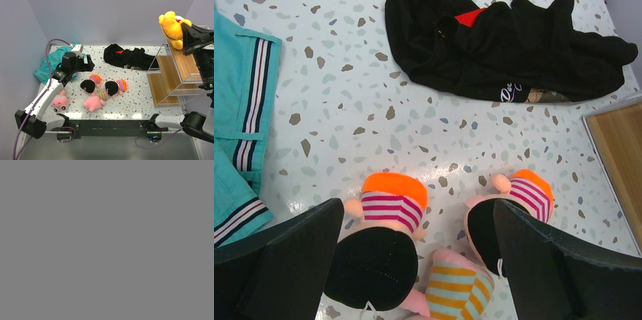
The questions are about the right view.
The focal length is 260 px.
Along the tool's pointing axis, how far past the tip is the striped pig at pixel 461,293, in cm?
0.9 cm.
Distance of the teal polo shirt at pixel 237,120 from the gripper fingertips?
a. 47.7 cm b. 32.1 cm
b
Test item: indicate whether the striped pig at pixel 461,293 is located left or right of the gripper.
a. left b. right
b
